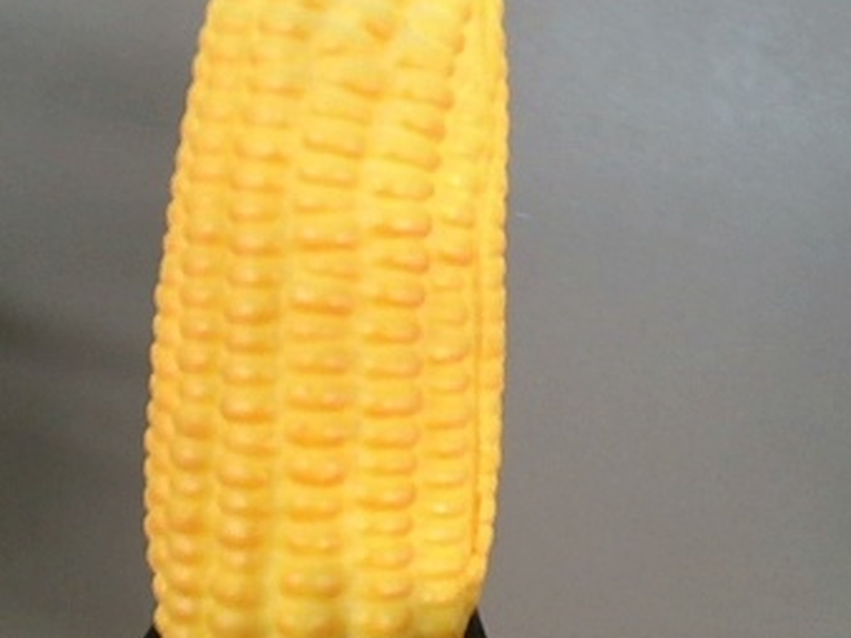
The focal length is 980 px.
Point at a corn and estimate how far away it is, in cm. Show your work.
Pixel: (325, 378)
Opposite edges: (165, 246), (503, 266)
Span in pixels = √((503 − 165)² + (266 − 246)²) = 339 px
True span ≈ 4.2 cm
Distance from the camera = focal length × true span ÷ span in pixels = 980 × 4.2 ÷ 339 = 12.1 cm
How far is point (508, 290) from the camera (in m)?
0.431
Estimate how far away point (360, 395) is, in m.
0.115
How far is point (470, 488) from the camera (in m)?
0.122
